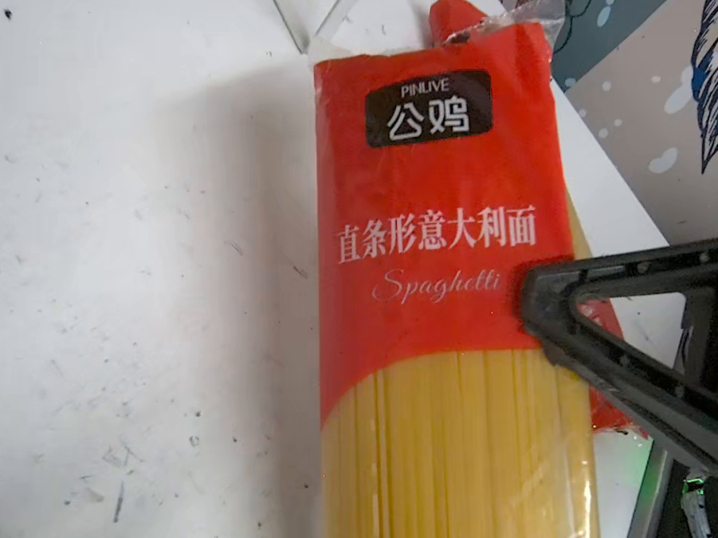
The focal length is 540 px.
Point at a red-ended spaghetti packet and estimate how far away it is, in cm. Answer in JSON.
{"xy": [457, 429], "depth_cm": 15.5}
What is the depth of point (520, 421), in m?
0.156
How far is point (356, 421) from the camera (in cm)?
16.1
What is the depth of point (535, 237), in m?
0.166
